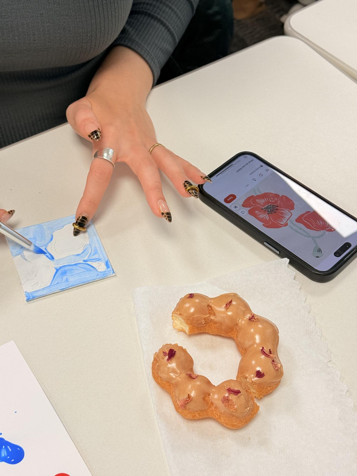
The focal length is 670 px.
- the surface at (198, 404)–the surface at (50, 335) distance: 0.133 m
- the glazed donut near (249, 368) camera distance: 0.495 m
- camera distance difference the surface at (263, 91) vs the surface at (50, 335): 0.168 m
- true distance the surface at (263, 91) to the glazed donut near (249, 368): 0.323 m
